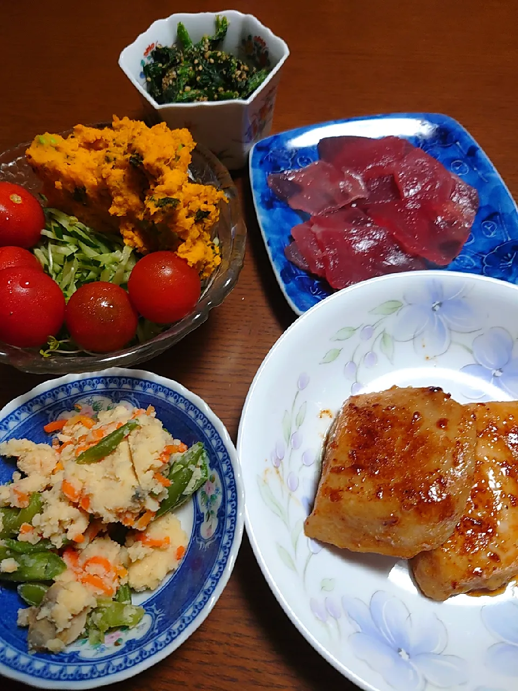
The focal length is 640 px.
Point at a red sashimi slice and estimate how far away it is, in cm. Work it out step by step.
Position in the image: (358, 249)
Edge pixels: (311, 230), (424, 268)
Apparent span = √((424 - 311)² + (268 - 230)²) = 119 px
True span ≈ 6.8 cm
Depth = focal length · true span / apparent span = 640 · 6.8 / 119 = 36.6 cm
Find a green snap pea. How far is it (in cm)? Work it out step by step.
Position in the image: (185, 478)
Edge pixels: (157, 517), (203, 446)
Apparent span = √((203 - 157)² + (517 - 446)²) = 85 px
True span ≈ 3.7 cm
Depth = focal length · true span / apparent span = 640 · 3.7 / 85 = 27.9 cm
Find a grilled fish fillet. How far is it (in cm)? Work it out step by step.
Position in the image: (394, 473)
Edge pixels: (340, 546), (449, 397)
Apparent span = √((449 - 340)² + (546 - 397)²) = 185 px
True span ≈ 8.2 cm
Depth = focal length · true span / apparent span = 640 · 8.2 / 185 = 28.4 cm
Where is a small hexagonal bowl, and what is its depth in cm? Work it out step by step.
Position in the image: (216, 115)
Edge pixels: (152, 24), (268, 133)
Apparent span = √((268 - 152)² + (133 - 24)²) = 159 px
True span ≈ 9.4 cm
Depth = focal length · true span / apparent span = 640 · 9.4 / 159 = 37.8 cm
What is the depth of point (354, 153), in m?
0.398
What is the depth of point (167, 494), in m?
0.275
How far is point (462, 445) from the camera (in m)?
0.284
